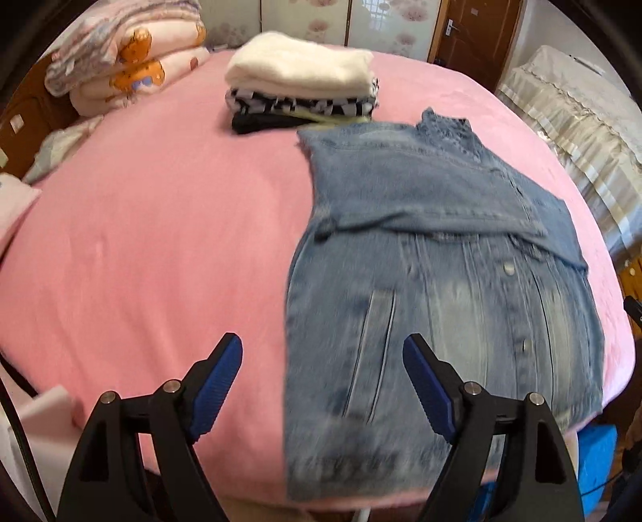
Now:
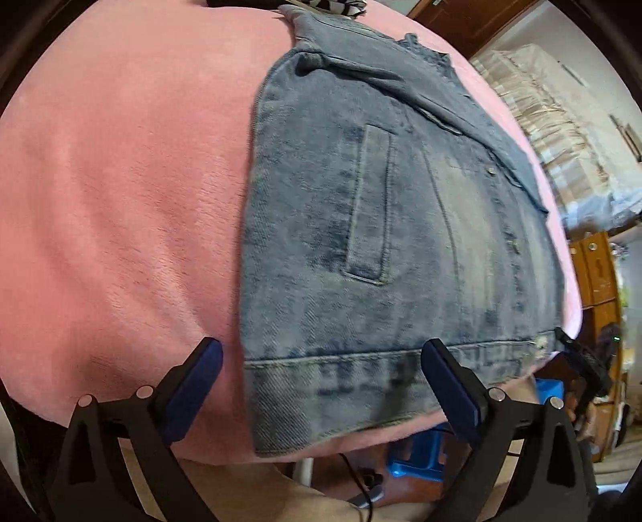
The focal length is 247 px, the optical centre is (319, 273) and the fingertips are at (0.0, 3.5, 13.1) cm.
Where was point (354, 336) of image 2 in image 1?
[347, 451]
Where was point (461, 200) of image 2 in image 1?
[460, 331]
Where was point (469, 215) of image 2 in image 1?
[465, 344]
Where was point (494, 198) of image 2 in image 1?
[506, 305]
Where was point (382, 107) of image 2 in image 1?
[390, 256]
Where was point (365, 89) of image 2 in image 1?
[376, 240]
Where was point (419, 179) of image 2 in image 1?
[417, 329]
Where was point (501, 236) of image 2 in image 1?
[506, 347]
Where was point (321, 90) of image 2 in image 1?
[334, 267]
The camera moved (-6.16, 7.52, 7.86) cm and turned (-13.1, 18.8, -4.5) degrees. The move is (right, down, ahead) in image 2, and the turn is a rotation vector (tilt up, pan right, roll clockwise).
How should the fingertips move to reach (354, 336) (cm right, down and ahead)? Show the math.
Same point in image 1: (347, 451)
Lens distortion: significant, but it mostly cancels in the depth
Without the rotation = (347, 451) rotated by (13.1, -18.8, 4.5) degrees = (256, 377)
Disparity in x = 256 - 354 = -98 px
Pixels from centre = 256 - 319 = -63 px
Depth = (focal length · move right - pixels from centre · move ahead) / disparity = (247 · (-6.16) - (-63) · 7.86) / (-98) = (-1521.52 - (-495.18)) / (-98) = -1026.34 / (-98) = 10.5 cm
Right of the camera = (x - centre x) · depth / focal length = (354 - 319) · 10.5 / 247 = 1.5 cm
Down from the camera = (y - centre y) · depth / focal length = (336 - 273) · 10.5 / 247 = 2.7 cm
Offset = (right, down, depth) - fingertips = (1.5, 2.7, 10.5) - (0.0, 3.5, 13.1) = (1.5, -0.8, -2.6) cm
Between the fingers? maybe
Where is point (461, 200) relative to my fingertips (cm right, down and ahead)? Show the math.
Same point in image 1: (460, 331)
Lens distortion: significant, but it mostly cancels in the depth
Without the rotation = (460, 331) rotated by (13.1, -18.8, 4.5) degrees = (362, 276)
Disparity in x = 362 - 461 = -99 px
Pixels from centre = 362 - 319 = 43 px
Depth = (focal length · move right - pixels from centre · move ahead) / disparity = (247 · (-6.16) - 43 · 7.86) / (-99) = (-1521.52 - 337.98) / (-99) = -1859.5 / (-99) = 18.8 cm
Right of the camera ≈ 12.7 cm
Down from the camera ≈ -6.5 cm
Offset = (right, down, depth) - fingertips = (12.7, -6.5, 18.8) - (0.0, 3.5, 13.1) = (12.7, -10.0, 5.7) cm
Between the fingers? no
